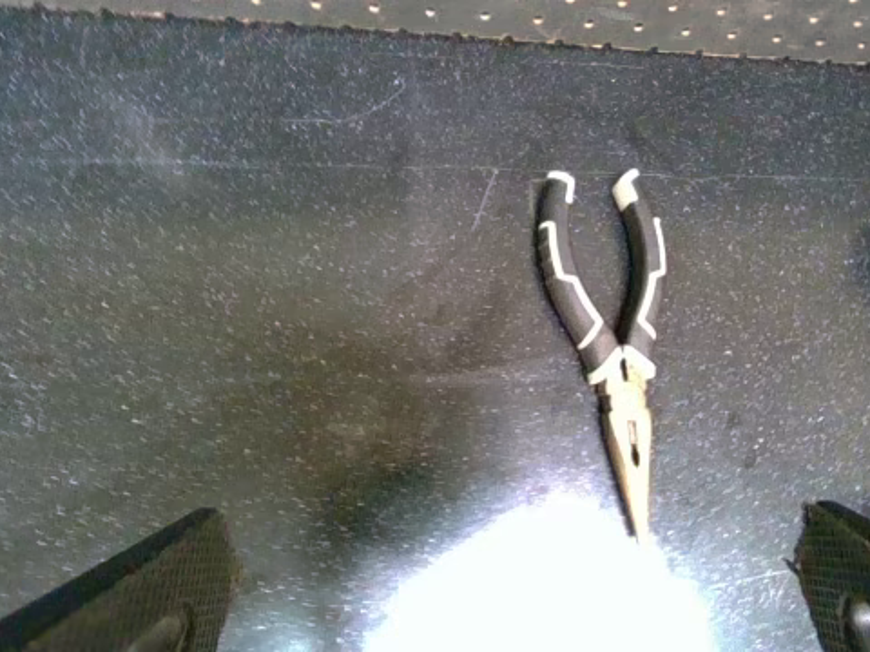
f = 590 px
Input: To centre the pliers at pixel (613, 352), which direction would be counterproductive to pan, right or left?
Options: left | right
Output: left
Input: Pushed sideways the long way to the frame's border, which border does the pliers at pixel (613, 352) hit, right or left?
Options: left | right
Output: left
